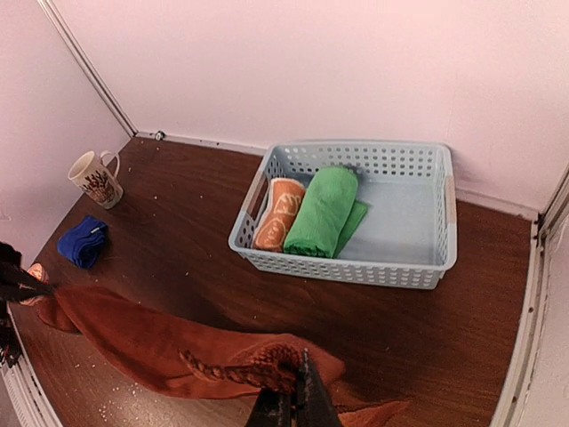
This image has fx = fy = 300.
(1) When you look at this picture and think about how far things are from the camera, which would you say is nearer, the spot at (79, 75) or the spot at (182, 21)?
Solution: the spot at (182, 21)
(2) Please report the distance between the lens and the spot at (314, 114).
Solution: 50.6cm
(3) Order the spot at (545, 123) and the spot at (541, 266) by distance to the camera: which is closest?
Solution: the spot at (545, 123)
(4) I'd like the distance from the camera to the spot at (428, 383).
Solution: 29.8cm
